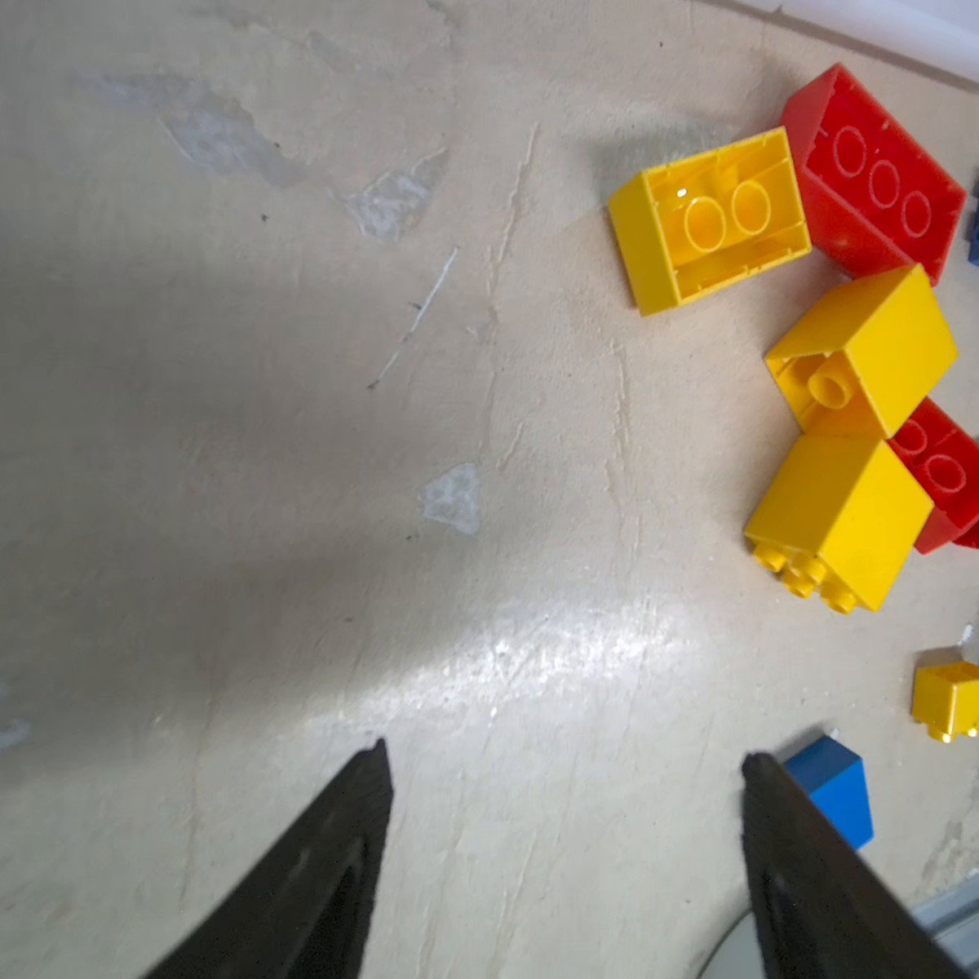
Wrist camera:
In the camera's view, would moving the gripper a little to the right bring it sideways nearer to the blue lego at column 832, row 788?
yes
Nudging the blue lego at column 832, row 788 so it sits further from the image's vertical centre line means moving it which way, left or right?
right
